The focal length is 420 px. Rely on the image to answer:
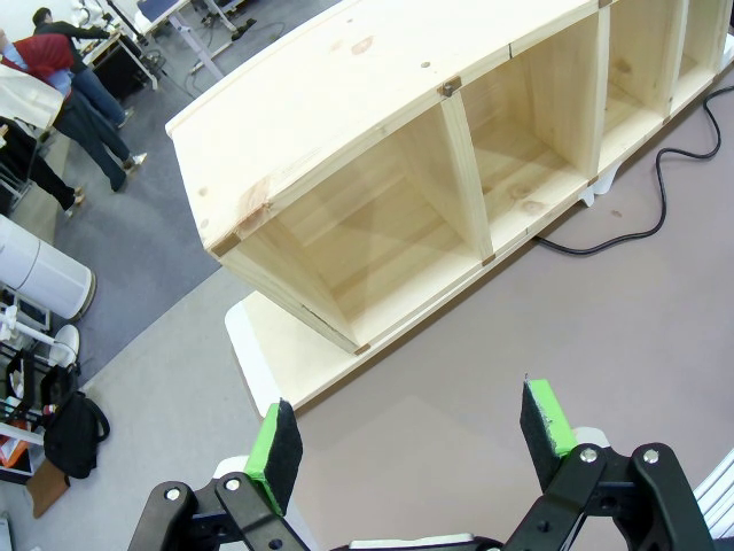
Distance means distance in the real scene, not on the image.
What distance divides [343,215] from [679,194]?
0.512 m

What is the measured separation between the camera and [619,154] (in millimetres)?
479

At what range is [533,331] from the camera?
503mm

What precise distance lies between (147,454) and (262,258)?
1886mm

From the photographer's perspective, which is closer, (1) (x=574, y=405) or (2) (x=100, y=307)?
(1) (x=574, y=405)

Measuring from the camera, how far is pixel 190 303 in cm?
196.9

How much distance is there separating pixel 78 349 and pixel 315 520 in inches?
97.53

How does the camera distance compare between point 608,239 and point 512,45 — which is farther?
point 608,239

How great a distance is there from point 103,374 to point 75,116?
5.964 feet

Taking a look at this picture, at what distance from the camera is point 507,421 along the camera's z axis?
469 millimetres

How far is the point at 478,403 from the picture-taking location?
0.492 m

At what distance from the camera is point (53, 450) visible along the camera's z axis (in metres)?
1.693

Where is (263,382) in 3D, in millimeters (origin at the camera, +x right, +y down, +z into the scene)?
(-142, 139, 549)

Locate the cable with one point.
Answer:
(638, 235)

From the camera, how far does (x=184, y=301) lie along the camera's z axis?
1.999 m

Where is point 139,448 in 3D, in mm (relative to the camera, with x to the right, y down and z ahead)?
(-1123, 822, 1730)

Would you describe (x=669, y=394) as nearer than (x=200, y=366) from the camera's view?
Yes

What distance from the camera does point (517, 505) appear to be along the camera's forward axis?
0.422 metres
